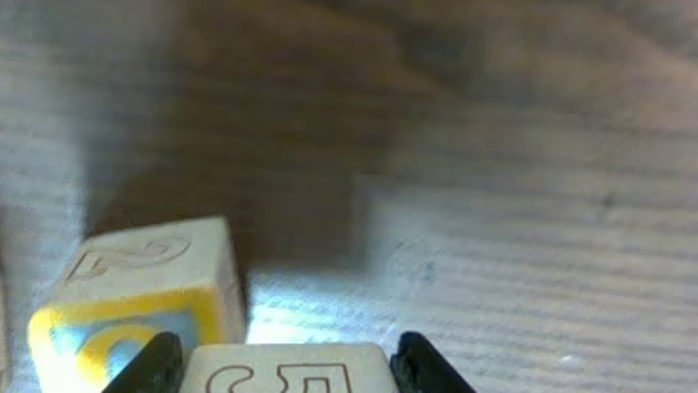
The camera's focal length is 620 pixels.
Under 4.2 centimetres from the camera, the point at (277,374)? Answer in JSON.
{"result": false}
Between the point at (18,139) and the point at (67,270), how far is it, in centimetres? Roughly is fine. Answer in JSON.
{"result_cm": 3}
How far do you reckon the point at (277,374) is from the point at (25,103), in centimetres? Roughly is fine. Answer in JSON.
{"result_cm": 7}
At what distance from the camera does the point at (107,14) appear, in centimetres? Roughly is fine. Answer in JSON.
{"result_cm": 11}
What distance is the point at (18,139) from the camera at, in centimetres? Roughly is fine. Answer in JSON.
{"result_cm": 11}
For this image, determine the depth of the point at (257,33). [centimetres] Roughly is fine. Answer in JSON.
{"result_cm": 11}
